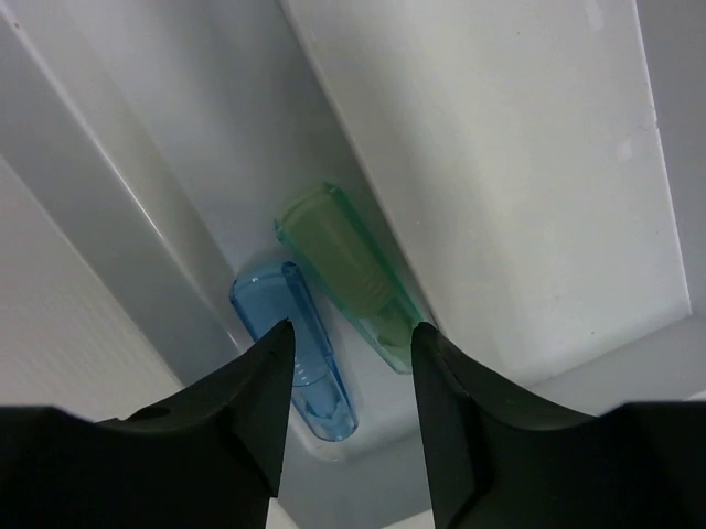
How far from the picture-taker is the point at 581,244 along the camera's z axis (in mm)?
168

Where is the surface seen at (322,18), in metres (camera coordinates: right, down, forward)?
(-0.012, -0.077, 0.132)

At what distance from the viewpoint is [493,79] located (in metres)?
0.142

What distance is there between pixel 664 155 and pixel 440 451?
0.137 metres

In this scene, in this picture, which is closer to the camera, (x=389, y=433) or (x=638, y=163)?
(x=638, y=163)

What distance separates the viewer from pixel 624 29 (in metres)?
0.139

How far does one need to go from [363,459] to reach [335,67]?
6.49 inches

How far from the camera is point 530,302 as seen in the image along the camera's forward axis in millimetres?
176

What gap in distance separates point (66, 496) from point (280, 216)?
0.121 meters

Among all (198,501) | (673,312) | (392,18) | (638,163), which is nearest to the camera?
(198,501)

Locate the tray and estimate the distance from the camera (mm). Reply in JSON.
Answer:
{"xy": [498, 166], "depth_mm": 154}

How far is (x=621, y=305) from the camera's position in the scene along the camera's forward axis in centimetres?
18.0

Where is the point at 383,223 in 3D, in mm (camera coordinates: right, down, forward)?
(8, -17, 159)

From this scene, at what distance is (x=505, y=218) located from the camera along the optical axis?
16.2 cm

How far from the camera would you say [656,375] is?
17.2cm

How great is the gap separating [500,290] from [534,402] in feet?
0.317

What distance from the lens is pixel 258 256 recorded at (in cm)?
16.0

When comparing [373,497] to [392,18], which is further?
[373,497]
